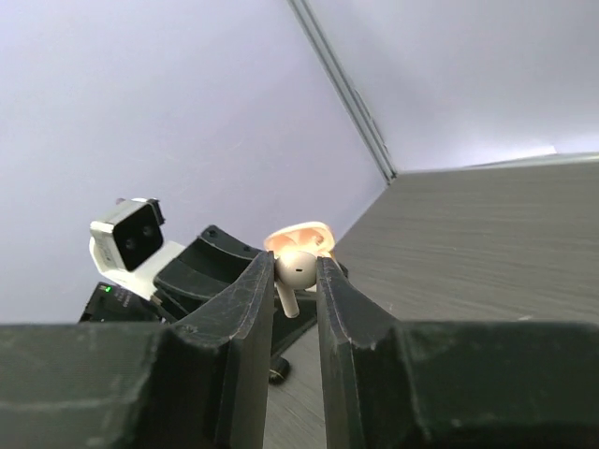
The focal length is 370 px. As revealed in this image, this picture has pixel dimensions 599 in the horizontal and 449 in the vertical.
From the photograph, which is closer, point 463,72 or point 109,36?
point 109,36

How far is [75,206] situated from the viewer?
23.86 inches

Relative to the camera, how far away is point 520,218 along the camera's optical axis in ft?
1.89

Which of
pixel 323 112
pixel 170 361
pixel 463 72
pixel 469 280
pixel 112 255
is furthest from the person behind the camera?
pixel 323 112

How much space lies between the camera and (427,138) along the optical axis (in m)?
0.84

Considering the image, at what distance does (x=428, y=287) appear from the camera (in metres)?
0.57

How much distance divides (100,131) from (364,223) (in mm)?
552

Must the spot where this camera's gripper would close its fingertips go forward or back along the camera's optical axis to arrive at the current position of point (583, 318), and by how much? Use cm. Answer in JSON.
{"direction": "forward", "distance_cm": 25.2}

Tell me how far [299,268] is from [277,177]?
2.238ft

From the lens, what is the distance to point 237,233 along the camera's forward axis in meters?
0.77

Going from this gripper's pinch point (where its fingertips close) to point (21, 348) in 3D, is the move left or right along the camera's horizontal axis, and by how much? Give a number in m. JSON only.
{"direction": "left", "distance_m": 0.022}

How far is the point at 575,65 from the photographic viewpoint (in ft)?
1.80

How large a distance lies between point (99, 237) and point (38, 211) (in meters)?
0.43

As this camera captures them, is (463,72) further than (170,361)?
Yes

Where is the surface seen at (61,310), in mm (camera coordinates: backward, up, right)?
(-603, -143, -398)

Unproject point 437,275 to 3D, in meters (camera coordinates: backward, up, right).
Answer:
(-0.579, -0.082, 0.216)

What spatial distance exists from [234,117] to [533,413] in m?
0.77

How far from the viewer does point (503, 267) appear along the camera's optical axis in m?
0.52

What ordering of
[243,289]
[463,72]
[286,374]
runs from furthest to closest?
[463,72] → [286,374] → [243,289]

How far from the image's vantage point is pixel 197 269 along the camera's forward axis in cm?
28.3

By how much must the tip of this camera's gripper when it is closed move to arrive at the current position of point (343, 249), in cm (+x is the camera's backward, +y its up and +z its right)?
(-64.3, -3.7, 9.6)

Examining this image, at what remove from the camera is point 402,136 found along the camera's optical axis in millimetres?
881

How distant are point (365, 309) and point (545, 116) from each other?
70.4 centimetres

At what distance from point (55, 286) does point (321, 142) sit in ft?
1.99

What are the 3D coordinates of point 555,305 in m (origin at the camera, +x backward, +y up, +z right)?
(-0.434, -0.097, 0.305)

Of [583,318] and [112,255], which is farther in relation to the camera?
[583,318]

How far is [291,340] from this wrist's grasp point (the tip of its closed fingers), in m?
0.11
